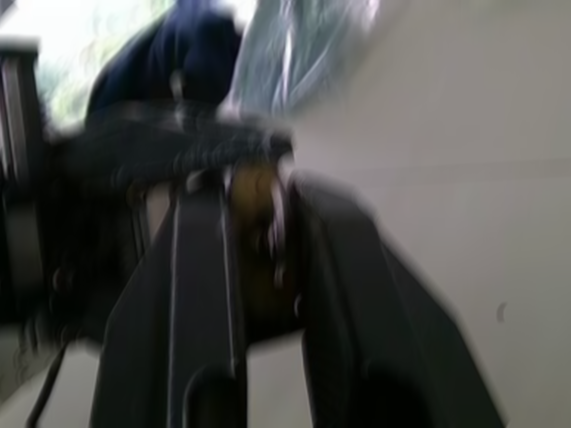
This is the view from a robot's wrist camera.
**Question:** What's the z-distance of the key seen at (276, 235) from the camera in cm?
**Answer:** 9.1

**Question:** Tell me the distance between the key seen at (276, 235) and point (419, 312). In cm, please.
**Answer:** 2.8

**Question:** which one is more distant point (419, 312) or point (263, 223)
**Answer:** point (263, 223)

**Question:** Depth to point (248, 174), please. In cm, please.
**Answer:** 9.4

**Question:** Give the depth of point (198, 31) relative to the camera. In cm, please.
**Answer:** 91.8

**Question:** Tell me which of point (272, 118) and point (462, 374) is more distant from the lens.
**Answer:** point (272, 118)

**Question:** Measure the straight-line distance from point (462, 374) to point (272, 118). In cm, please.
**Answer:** 51.4

